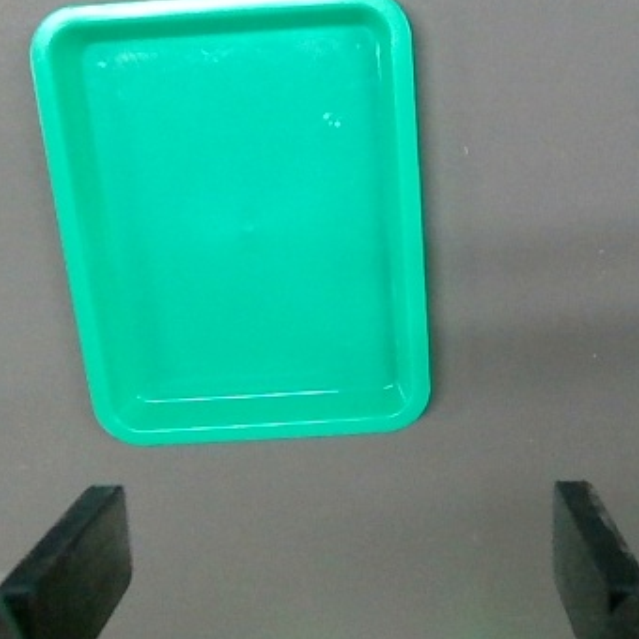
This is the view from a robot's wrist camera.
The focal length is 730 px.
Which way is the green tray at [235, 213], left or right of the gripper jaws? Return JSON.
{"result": "left"}

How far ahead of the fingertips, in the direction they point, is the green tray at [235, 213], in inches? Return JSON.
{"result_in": 15.6}

